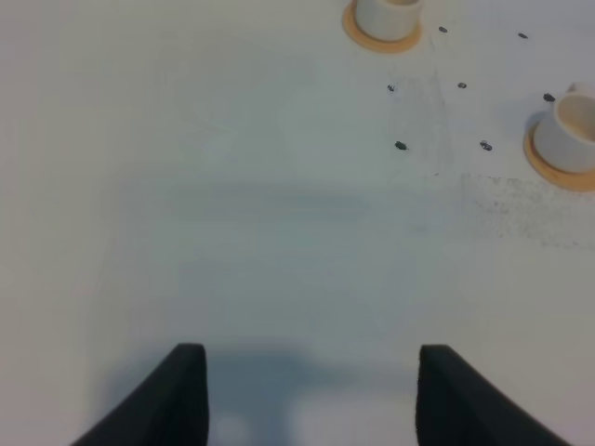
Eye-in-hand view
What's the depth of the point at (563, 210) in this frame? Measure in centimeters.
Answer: Roughly 40.4cm
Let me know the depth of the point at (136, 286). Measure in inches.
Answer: Roughly 12.9in
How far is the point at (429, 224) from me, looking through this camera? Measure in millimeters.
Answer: Roughly 381mm
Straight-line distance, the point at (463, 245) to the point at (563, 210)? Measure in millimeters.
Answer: Roughly 87mm
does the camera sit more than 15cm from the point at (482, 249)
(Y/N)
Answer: Y
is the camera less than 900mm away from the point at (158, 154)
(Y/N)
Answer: Y
